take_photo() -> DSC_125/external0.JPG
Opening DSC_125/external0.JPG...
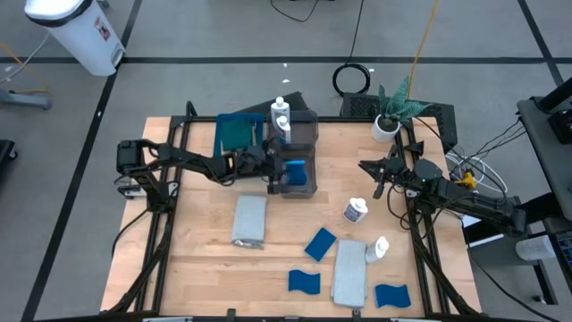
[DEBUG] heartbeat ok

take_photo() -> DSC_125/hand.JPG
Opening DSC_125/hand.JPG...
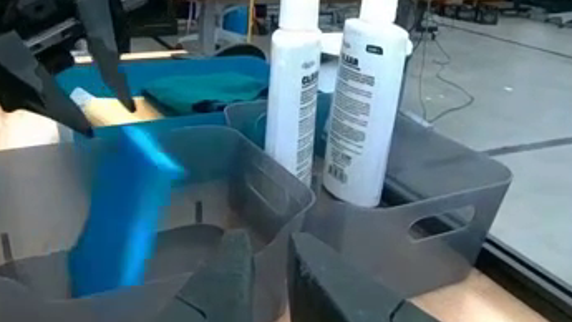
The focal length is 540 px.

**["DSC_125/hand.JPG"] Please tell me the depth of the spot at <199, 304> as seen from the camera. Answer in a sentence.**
The distance between the camera and the spot at <199, 304> comes out to 7.2 cm.

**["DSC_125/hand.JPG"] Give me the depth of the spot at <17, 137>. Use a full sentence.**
The z-distance from the camera to the spot at <17, 137> is 55.4 cm.

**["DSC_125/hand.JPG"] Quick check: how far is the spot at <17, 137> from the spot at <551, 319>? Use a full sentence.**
The vector from the spot at <17, 137> to the spot at <551, 319> has a length of 51.5 cm.

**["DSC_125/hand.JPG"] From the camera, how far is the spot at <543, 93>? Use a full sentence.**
Measured from the camera, the spot at <543, 93> is 394.1 cm away.

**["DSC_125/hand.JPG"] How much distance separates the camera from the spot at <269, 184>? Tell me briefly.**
The spot at <269, 184> is at a depth of 36.0 cm.

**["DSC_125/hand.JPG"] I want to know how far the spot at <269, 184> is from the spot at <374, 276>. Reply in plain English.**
Straight-line distance, the spot at <269, 184> to the spot at <374, 276>: 8.8 cm.

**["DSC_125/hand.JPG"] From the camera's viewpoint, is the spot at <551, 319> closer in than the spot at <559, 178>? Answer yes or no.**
yes

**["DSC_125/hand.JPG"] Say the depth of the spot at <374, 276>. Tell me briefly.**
The depth of the spot at <374, 276> is 34.2 cm.

